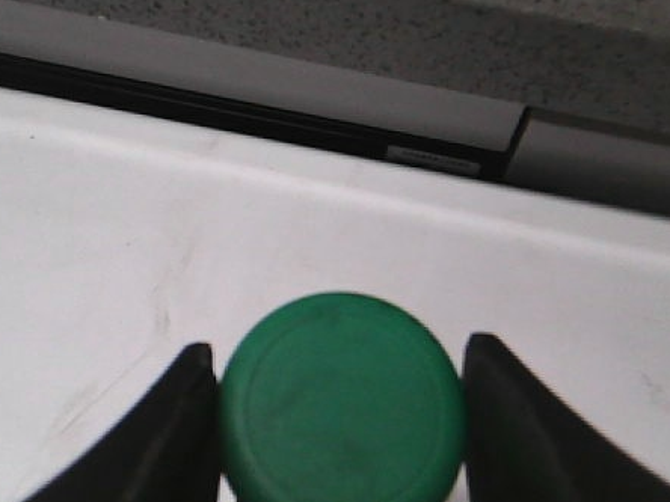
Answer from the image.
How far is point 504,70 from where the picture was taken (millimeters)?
The depth is 235 millimeters.
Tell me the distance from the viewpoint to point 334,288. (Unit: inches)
The depth is 10.9 inches.
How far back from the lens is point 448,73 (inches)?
It's 9.5 inches away.
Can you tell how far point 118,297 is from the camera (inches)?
Roughly 10.7 inches from the viewpoint.
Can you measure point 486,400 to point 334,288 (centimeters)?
Roughly 17.8 centimeters.
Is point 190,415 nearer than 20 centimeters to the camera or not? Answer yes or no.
Yes.
